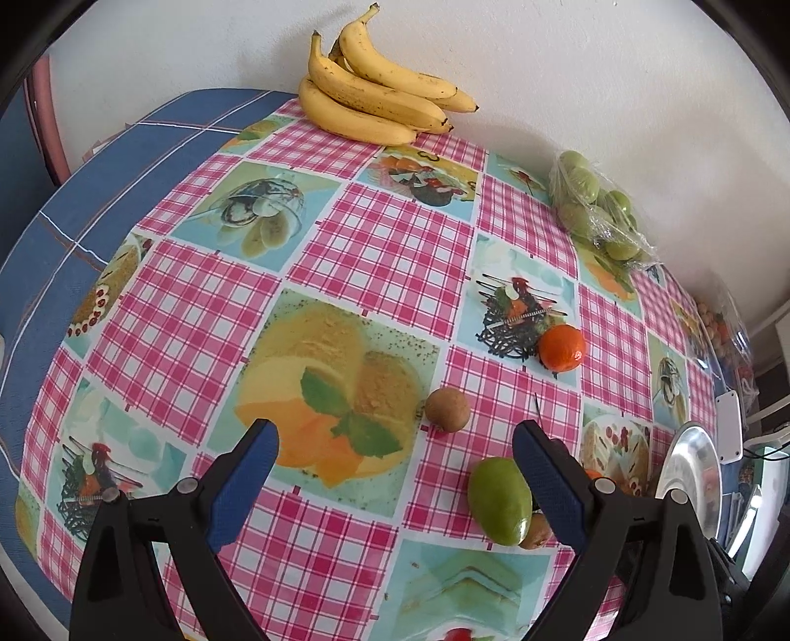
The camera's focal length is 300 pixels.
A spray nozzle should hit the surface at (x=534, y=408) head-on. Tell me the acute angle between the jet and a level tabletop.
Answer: 90°
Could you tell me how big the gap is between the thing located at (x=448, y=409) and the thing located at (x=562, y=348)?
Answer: 3 inches
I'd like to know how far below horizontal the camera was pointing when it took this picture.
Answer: 59°
